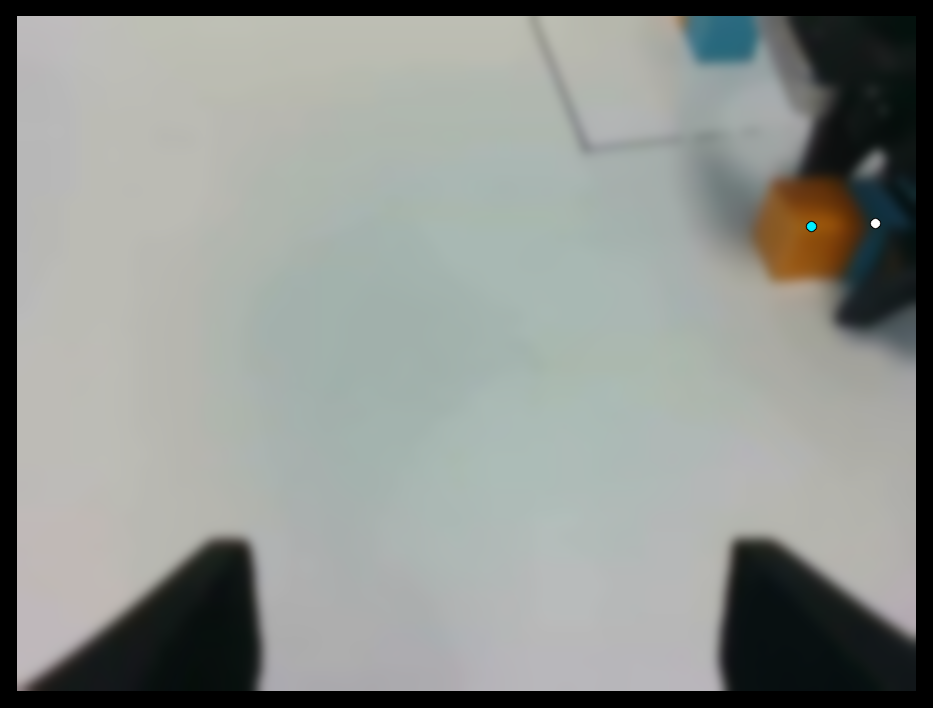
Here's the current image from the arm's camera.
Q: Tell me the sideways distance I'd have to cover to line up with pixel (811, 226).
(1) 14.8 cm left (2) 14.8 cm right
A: (2)
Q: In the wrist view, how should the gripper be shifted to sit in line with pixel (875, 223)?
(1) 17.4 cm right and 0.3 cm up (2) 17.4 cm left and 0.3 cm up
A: (1)
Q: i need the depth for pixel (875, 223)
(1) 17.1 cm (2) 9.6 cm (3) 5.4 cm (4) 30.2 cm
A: (4)
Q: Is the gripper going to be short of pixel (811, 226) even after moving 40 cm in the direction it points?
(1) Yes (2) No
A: (2)
